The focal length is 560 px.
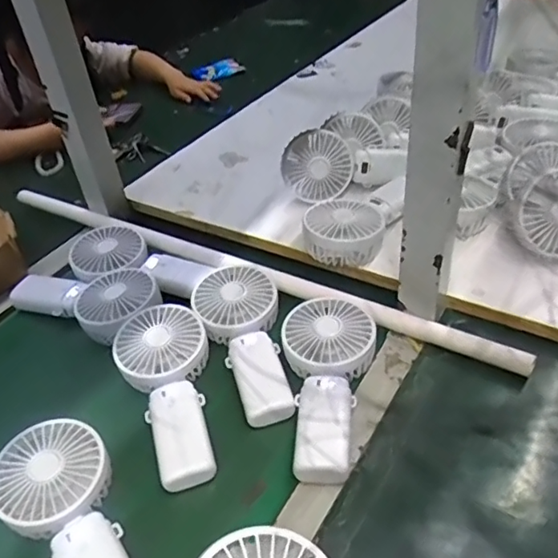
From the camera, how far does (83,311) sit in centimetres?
57.4

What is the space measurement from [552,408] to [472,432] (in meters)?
0.072

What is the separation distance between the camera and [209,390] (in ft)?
1.694

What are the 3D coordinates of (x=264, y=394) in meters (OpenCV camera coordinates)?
(-0.013, 0.103, 0.496)

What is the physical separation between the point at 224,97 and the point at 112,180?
377 millimetres

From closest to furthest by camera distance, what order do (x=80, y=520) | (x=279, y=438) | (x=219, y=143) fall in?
(x=80, y=520)
(x=279, y=438)
(x=219, y=143)

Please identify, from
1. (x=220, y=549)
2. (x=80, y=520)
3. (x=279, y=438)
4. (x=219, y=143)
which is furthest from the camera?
(x=219, y=143)

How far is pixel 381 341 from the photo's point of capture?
0.519 meters

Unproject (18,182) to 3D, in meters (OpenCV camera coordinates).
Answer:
(-0.408, -0.152, 0.874)

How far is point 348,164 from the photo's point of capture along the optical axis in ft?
2.199

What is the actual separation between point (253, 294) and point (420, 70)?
26.9 cm

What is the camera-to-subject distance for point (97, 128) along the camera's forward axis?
2.174 ft

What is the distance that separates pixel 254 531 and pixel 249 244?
406 millimetres

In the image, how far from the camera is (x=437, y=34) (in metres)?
0.371

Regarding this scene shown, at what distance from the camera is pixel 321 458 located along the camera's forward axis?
0.446m

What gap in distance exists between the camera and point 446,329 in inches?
20.51

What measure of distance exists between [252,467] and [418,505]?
0.444 feet

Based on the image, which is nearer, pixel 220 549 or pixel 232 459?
pixel 220 549

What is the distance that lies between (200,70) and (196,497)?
35.40 inches

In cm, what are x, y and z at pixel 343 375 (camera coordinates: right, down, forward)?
(5.7, 8.5, 49.1)

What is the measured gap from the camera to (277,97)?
3.044 feet

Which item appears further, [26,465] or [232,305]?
[232,305]

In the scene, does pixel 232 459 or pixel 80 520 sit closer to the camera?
pixel 80 520
